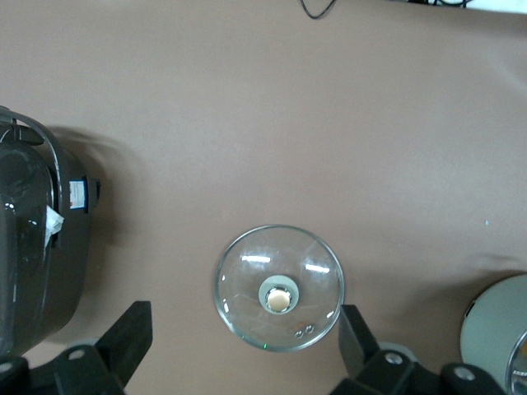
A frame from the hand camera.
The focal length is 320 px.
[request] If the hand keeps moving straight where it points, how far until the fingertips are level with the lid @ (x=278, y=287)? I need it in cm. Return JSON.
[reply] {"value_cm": 37.0}
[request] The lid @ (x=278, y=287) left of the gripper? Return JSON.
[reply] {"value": false}
